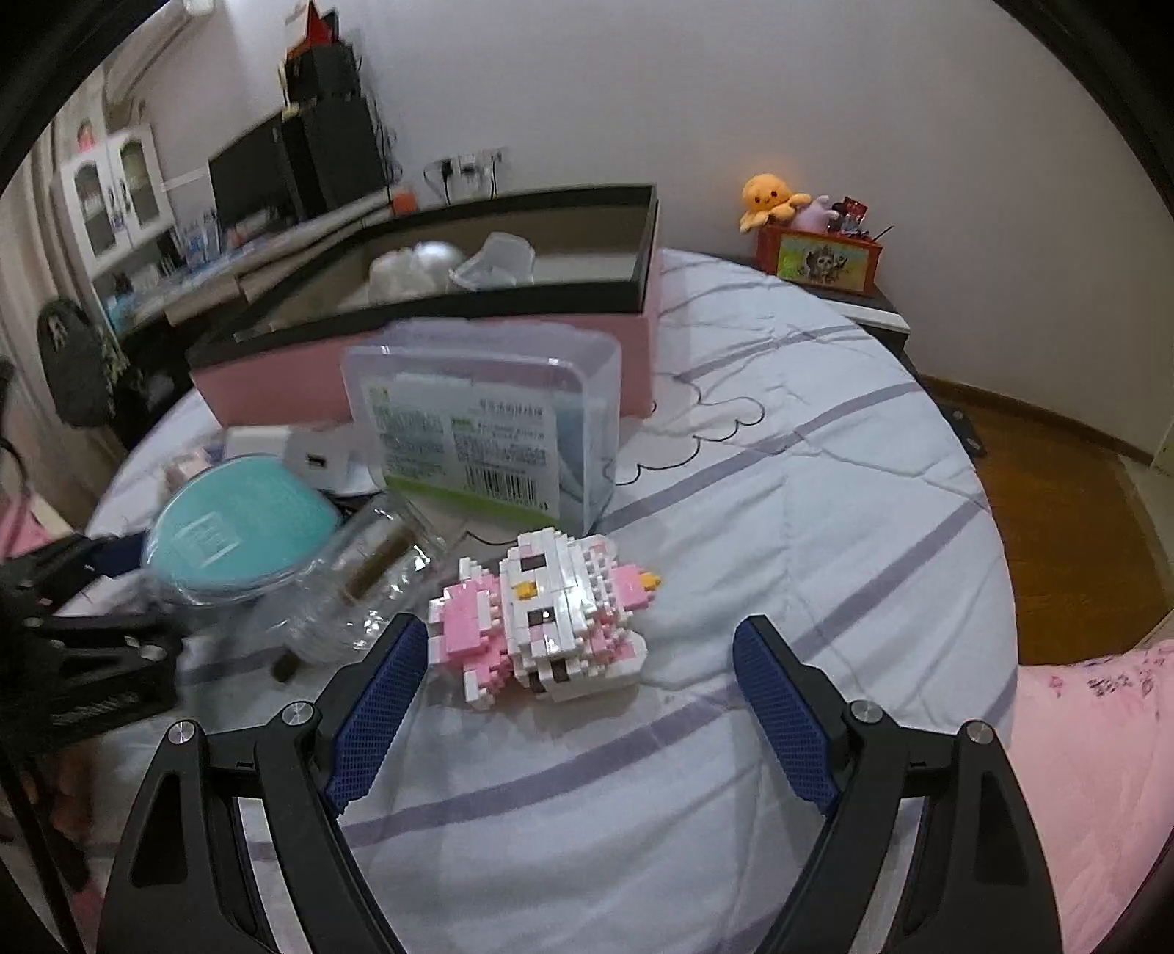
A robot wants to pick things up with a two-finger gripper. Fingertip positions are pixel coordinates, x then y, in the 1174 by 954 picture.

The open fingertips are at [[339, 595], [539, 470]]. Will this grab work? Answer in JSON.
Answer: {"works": false, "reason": "misses"}

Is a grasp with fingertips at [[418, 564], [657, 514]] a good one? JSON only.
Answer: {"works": false, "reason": "slips"}

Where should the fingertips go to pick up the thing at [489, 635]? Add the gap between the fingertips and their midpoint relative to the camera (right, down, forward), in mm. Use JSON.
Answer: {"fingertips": [[415, 649], [688, 596]], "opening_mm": 72, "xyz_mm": [-7, 31, 110]}

